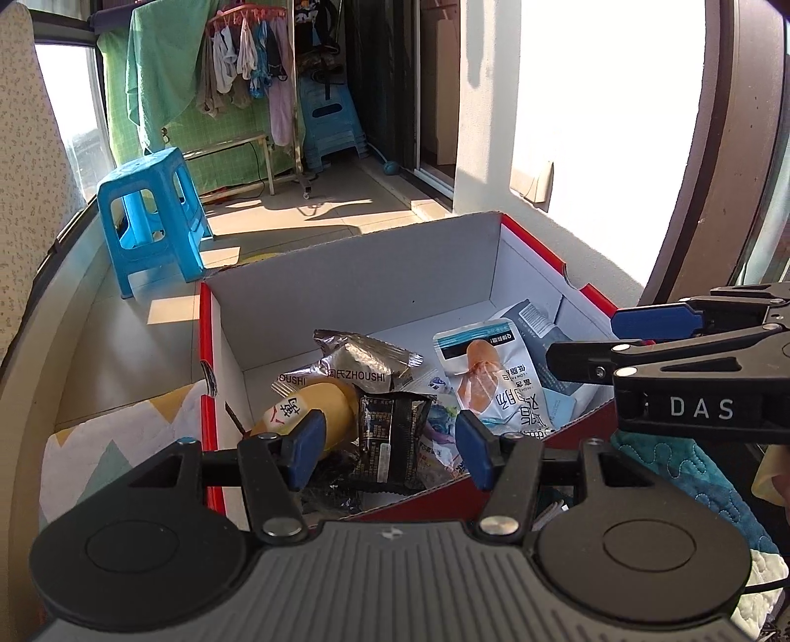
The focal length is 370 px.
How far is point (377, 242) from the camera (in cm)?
30.7
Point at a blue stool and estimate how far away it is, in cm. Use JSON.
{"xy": [147, 217], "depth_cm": 126.1}
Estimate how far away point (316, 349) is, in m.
0.352
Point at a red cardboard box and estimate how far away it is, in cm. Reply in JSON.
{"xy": [356, 286], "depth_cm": 32.6}
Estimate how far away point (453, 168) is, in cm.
165.3
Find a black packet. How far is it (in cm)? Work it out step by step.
Location: (389, 439)
Opposite edges: (358, 437), (419, 446)
Size in the image = √((419 - 358)² + (446 - 437)²) = 62 px
True size ≈ 3.8 cm
Depth = focal length × true size / size in the image = 370 × 3.8 / 62 = 22.7 cm
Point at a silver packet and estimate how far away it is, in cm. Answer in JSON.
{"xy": [356, 363], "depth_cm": 28.6}
